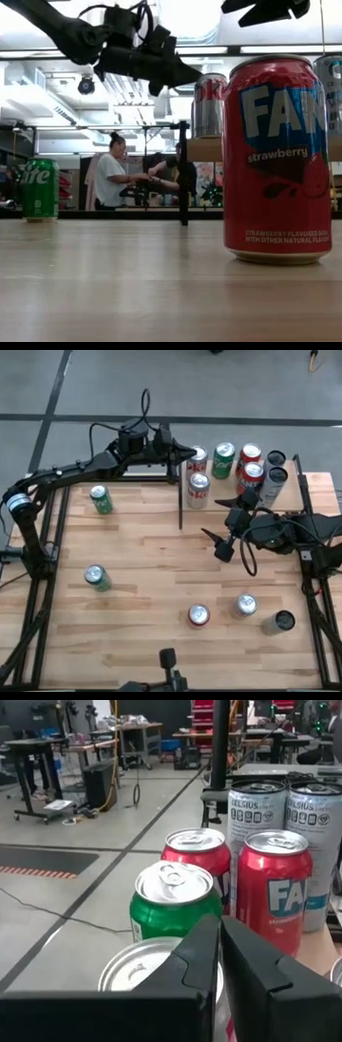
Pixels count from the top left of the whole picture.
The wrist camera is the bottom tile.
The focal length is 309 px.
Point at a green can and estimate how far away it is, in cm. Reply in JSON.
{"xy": [173, 898], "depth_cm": 19.0}
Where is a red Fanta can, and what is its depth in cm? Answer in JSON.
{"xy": [273, 902], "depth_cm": 25.6}
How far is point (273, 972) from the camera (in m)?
0.065
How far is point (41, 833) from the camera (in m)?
3.456
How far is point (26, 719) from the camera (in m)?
3.298
